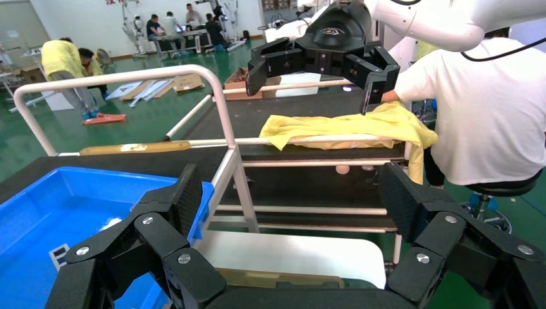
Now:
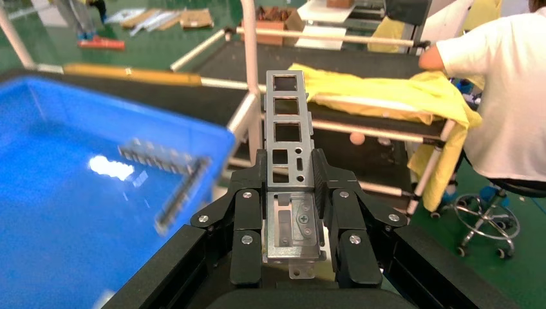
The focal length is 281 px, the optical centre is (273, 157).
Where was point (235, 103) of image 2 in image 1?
[219, 159]
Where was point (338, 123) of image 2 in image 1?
[315, 159]
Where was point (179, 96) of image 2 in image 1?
[173, 160]
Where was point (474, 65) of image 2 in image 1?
[422, 92]
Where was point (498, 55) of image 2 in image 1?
[437, 81]
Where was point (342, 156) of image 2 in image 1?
[327, 187]
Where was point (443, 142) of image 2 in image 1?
[407, 161]
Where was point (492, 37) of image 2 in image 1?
[430, 68]
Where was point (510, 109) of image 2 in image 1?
[461, 123]
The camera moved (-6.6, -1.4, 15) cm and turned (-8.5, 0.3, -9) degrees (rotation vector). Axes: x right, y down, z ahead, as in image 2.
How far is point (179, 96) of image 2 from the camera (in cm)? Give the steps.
Same point in image 1: (173, 160)
Lens distortion: small
Corrected for the turn = (173, 160) rotated by (8.5, -0.3, 9) degrees = (174, 102)
Parallax in y = 102 - 96 = 6 px, too small to triangulate
Estimated depth ≈ 59.7 cm
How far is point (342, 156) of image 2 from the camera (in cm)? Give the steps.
Same point in image 1: (327, 187)
Lens distortion: small
Corrected for the turn = (327, 187) rotated by (8.5, -0.3, 9) degrees = (323, 153)
Parallax in x = 323 - 342 = -19 px
Pixels from centre = 323 - 273 = 50 px
Depth = (focal length * move right - pixels from centre * move ahead) / parallax = (281 * (-6.6) - 50 * 15) / (-19) = (-1854.6 - 750) / (-19) = -2604.6 / (-19) = 137.1 cm
